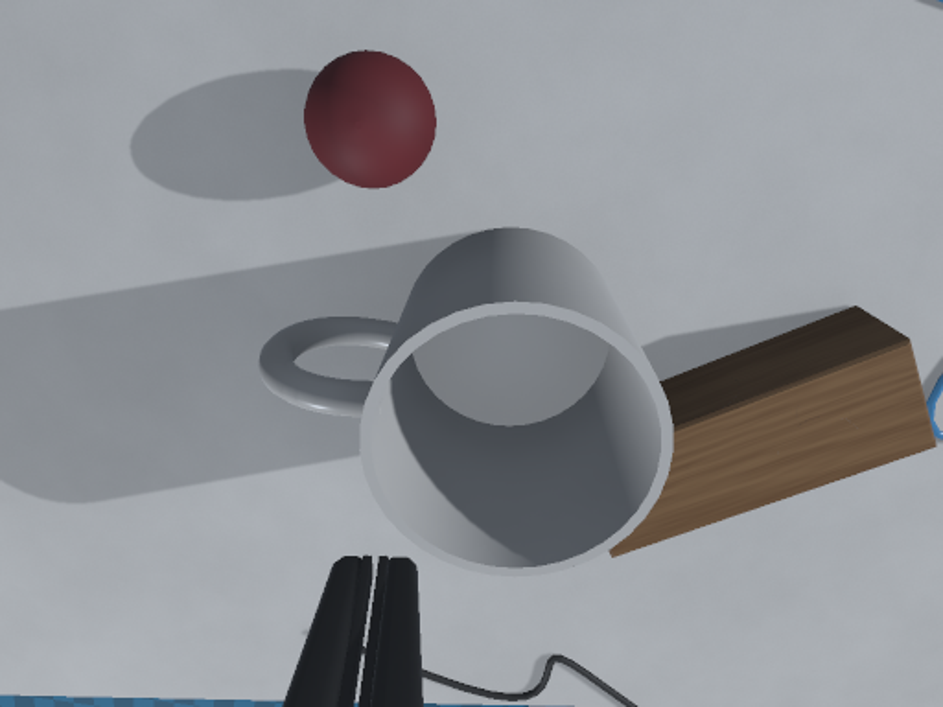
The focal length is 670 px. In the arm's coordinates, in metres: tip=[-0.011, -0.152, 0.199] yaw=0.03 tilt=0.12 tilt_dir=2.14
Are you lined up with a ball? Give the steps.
Ball: at (369, 118)
Spot straight below the gripper: (447, 283)
Gap right in the picture ≈ -0.020 m
Gap up in the picture ≈ 0.057 m
Picture right, in the arm's axes = (cos(yaw), sin(yaw)) = (cos(0.03), sin(0.03)) = (1.000, 0.030)
Picture up, in the arm's axes = (-sin(yaw), cos(yaw)) = (-0.030, 1.000)
Move = gap right * picture right + gap up * picture up = -0.020 * (1.000, 0.030) + 0.057 * (-0.030, 1.000) = (-0.022, 0.056) m
New position = tip + move = (-0.011, -0.152) + (-0.022, 0.056) = (-0.033, -0.096) m
Distance to move = sqrt((-0.022)^2 + 0.056^2) = 0.060 m
Lined up (within 0.02 m)? 0.060 >= 0.02, so no
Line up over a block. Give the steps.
Block: at (787, 422)
Spot straight below the gripper: (447, 283)
Gap right in the picture ≈ 0.115 m
Gap up in the picture ≈ -0.033 m
Picture right, in the arm's axes = (cos(yaw), sin(yaw)) = (cos(0.03), sin(0.03)) = (1.000, 0.030)
Picture up, in the arm's axes = (-sin(yaw), cos(yaw)) = (-0.030, 1.000)
Move = gap right * picture right + gap up * picture up = 0.115 * (1.000, 0.030) + (-0.033) * (-0.030, 1.000) = (0.116, -0.030) m
New position = tip + move = (-0.011, -0.152) + (0.116, -0.030) = (0.105, -0.182) m
Distance to move = sqrt(0.116^2 + (-0.030)^2) = 0.120 m
Lined up before moving (within 0.02 m)? 0.120 >= 0.02, so no
